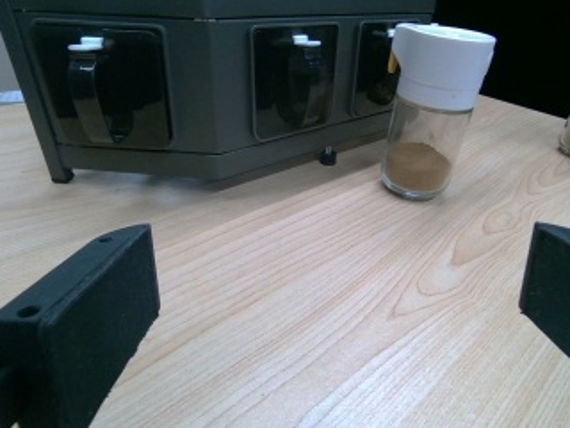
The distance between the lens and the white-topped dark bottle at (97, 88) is 24.1 cm.
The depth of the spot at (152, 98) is 27.1 cm.
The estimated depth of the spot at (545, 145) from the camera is 51.5 cm.
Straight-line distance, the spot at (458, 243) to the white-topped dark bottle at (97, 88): 27.7 cm.
